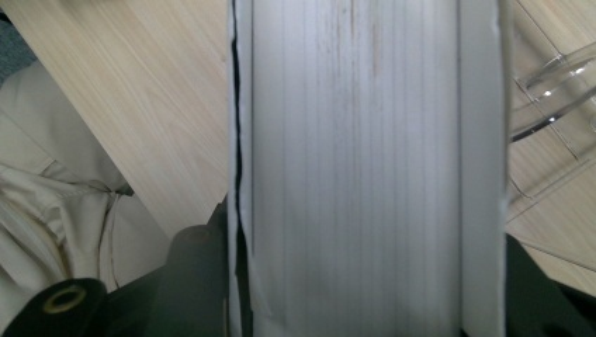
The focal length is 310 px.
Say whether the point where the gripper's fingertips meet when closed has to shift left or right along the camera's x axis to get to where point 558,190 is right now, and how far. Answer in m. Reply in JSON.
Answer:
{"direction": "right", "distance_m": 0.220}

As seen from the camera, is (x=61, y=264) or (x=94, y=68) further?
(x=61, y=264)

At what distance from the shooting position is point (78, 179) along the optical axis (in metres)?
0.397

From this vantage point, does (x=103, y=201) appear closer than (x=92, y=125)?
No

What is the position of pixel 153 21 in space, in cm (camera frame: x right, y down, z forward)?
(-14.2, -14.7, 30.1)

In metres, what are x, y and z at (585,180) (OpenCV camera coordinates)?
(0.249, 0.010, 0.262)

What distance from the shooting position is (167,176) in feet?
0.980

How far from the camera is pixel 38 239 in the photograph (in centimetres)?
33.7

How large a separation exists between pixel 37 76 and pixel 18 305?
272 millimetres

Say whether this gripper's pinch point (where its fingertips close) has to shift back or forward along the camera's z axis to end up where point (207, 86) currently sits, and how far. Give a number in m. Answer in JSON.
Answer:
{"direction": "forward", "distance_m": 0.183}

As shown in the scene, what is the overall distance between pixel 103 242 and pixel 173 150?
0.182 m

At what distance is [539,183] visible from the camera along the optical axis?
0.265 meters

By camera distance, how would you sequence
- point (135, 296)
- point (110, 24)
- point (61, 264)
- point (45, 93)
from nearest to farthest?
point (135, 296), point (110, 24), point (61, 264), point (45, 93)

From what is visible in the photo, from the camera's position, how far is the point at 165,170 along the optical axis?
0.981 feet

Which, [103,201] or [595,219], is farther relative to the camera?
[103,201]

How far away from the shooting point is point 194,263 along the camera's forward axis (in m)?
0.067

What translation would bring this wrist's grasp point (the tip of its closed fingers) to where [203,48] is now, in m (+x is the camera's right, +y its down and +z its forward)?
(-0.100, -0.126, 0.184)

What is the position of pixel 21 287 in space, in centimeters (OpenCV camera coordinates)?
(-28.4, 12.2, 31.3)

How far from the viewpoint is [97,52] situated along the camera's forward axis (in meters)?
0.307

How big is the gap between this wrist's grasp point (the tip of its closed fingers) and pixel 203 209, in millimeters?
210

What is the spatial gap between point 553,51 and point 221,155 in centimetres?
31.0

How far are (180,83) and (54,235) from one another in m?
0.248

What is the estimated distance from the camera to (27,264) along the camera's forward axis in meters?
0.321

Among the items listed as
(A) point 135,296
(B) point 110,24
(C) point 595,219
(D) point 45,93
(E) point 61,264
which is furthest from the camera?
(D) point 45,93

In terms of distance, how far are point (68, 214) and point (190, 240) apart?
1.266 ft

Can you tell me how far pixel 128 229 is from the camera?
0.389 metres

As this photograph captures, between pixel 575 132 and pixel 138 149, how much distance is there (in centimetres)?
40.1
